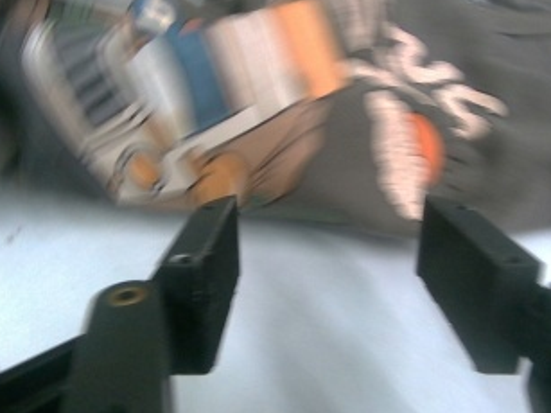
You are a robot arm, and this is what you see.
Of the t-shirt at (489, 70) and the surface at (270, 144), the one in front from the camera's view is the surface at (270, 144).
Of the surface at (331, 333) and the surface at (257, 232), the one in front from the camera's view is the surface at (331, 333).
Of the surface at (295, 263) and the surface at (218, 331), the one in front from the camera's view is the surface at (218, 331).
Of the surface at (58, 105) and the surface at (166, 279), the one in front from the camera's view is the surface at (166, 279).
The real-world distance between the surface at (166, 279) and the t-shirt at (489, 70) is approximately 172 mm.
